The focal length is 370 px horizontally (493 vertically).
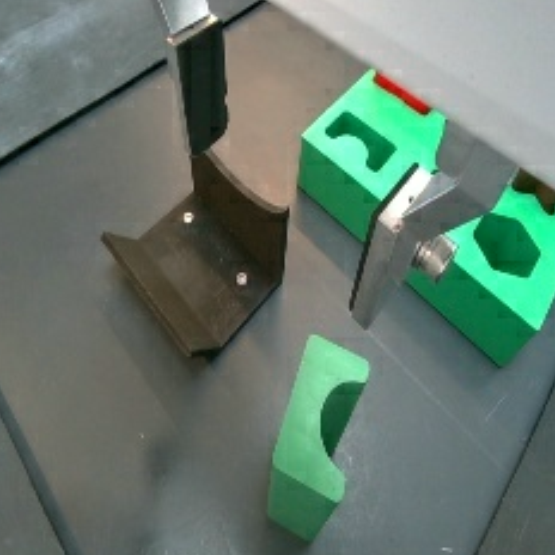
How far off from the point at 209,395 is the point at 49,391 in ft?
0.42

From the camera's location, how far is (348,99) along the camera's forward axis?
386mm

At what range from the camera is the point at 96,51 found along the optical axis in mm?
434

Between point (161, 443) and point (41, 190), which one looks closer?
point (161, 443)

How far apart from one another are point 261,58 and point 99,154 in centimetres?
23.2

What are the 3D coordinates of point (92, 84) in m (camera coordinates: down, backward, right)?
(-0.172, -0.432, -0.220)

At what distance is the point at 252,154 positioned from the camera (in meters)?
0.42

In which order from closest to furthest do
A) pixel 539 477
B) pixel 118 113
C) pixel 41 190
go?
pixel 539 477
pixel 41 190
pixel 118 113

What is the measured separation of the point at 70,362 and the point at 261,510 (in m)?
0.18

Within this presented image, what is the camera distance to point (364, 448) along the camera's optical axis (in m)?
0.28

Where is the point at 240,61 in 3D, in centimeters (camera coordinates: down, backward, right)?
(-21.6, -49.3, -4.9)

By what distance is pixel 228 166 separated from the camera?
40.6 cm

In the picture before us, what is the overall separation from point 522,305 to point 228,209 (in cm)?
24.4

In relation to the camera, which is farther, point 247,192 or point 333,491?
point 247,192

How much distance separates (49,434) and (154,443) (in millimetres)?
81

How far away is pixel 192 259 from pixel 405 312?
0.20m

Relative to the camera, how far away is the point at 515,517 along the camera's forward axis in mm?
254

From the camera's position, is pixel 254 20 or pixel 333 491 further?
pixel 254 20

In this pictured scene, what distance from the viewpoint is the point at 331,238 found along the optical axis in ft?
1.21

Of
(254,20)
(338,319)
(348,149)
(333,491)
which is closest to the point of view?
(333,491)

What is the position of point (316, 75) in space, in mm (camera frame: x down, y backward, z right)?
(-197, -486, 51)

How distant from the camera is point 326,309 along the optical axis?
13.16 inches

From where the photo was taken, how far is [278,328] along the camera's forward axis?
1.062ft
